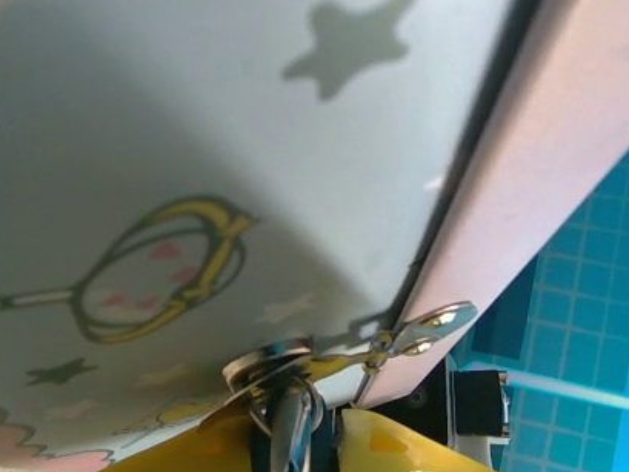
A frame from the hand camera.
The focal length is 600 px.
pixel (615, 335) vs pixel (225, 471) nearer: Pixel (225, 471)
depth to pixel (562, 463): 25.5 in
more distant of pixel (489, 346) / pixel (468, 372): Pixel (489, 346)
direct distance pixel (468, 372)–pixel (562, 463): 20.1 in
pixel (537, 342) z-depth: 26.0 in
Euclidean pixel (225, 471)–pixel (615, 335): 26.6 in
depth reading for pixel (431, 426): 8.2 in
